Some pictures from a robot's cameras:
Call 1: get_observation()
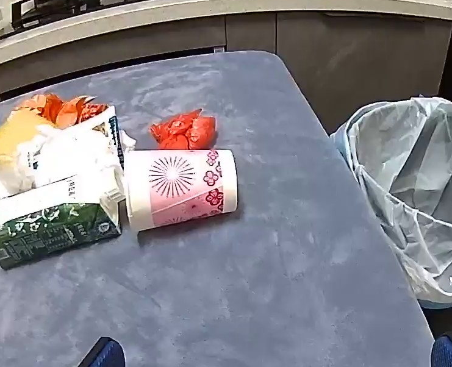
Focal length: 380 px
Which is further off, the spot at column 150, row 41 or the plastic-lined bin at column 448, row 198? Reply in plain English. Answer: The spot at column 150, row 41 is deeper.
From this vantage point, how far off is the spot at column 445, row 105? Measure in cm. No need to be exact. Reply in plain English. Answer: Around 42 cm.
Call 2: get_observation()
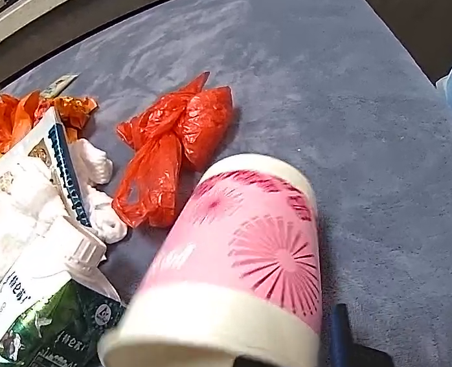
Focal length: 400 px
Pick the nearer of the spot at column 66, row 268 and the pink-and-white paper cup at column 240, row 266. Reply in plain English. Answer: Going with the pink-and-white paper cup at column 240, row 266.
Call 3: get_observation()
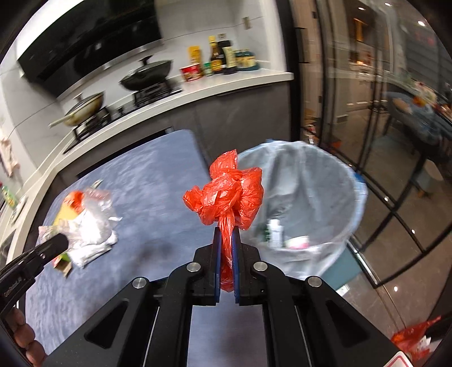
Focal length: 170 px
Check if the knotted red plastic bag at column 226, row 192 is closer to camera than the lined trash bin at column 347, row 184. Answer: yep
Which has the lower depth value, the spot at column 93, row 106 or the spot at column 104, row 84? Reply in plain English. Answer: The spot at column 93, row 106 is closest.
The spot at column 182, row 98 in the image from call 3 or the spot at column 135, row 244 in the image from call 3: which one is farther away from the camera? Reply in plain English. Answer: The spot at column 182, row 98 in the image from call 3 is further away.
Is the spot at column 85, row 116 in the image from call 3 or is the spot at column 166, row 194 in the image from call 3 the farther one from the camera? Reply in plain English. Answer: Probably the spot at column 85, row 116 in the image from call 3.
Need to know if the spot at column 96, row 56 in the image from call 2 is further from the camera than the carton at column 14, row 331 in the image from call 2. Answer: yep
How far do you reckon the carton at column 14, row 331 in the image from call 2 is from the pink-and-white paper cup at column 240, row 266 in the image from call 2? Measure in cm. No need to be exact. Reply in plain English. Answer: Best guess: 11 cm.
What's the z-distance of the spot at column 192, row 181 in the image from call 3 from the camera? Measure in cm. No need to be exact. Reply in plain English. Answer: About 33 cm.
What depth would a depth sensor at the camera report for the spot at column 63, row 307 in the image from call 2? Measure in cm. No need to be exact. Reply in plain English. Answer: 15 cm.
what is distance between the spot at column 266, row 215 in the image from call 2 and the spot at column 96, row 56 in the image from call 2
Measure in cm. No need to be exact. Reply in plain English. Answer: approx 38 cm
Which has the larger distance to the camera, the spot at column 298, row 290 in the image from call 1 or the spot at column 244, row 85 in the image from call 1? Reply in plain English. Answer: The spot at column 244, row 85 in the image from call 1 is the farther one.
